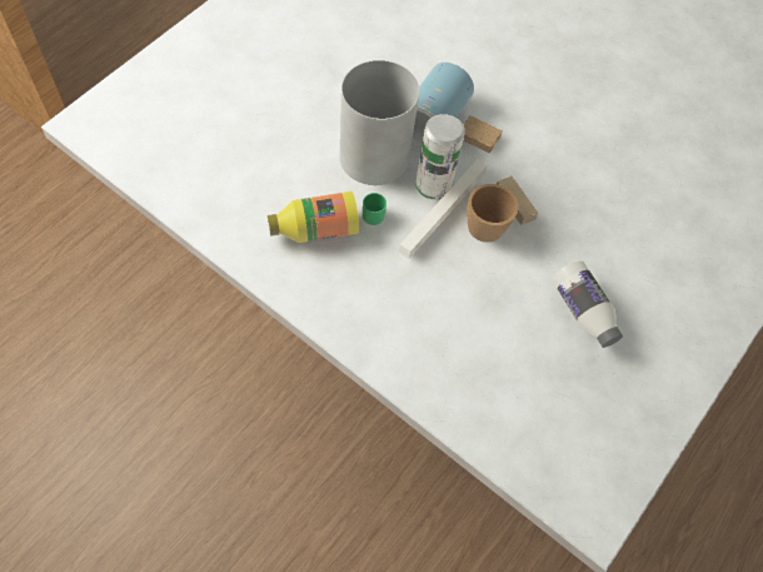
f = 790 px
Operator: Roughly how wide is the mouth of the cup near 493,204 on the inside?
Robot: 60 millimeters
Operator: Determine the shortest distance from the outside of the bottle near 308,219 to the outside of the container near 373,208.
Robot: 14 millimeters
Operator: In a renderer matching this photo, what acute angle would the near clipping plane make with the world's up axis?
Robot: 62 deg
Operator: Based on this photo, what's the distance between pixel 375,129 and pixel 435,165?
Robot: 99 millimeters
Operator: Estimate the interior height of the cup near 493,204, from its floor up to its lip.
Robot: 56 millimeters
